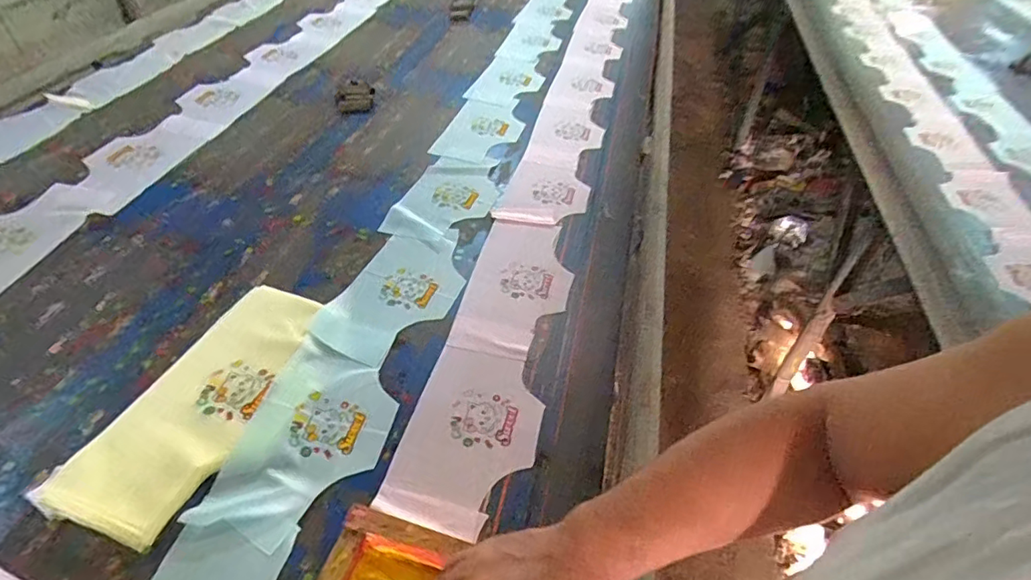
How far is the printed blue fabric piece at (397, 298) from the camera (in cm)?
77.7
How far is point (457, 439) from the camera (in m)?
0.638
